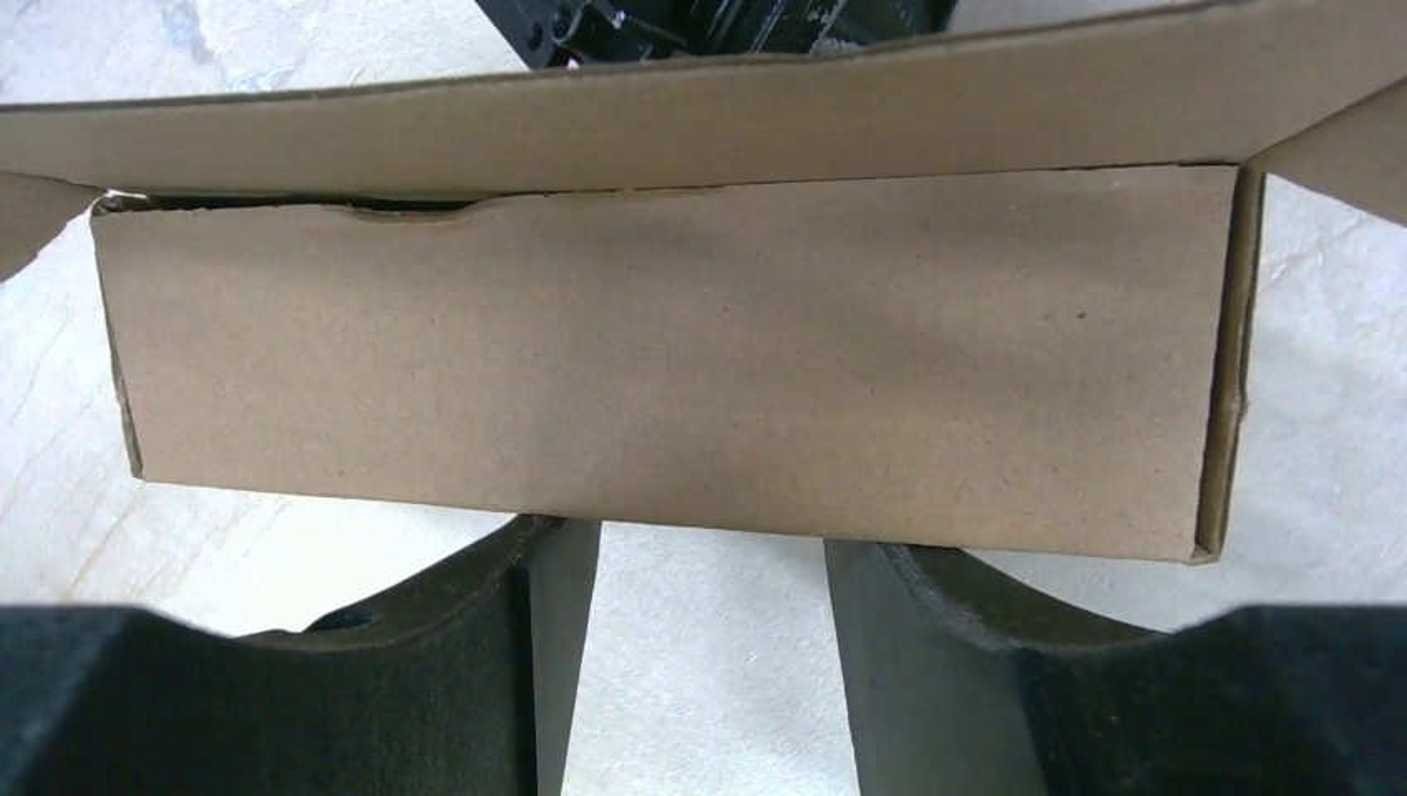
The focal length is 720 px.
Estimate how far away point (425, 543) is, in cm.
22.6
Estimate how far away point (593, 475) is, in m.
0.110
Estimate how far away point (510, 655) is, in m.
0.084
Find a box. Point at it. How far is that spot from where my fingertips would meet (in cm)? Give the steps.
Where the fingertips would meet: at (709, 483), depth ≈ 15.0 cm
Box: at (828, 297), depth ≈ 9.8 cm
Ahead = object depth - fingertip depth = 9.8 - 15.0 = -5.2 cm
Right of the fingertips ≈ 1.7 cm
Down from the fingertips ≈ -3.0 cm
Distance = √(ahead² + right² + down²) = √((-5.2)² + 1.7² + (-3.0)²) = 6.2 cm
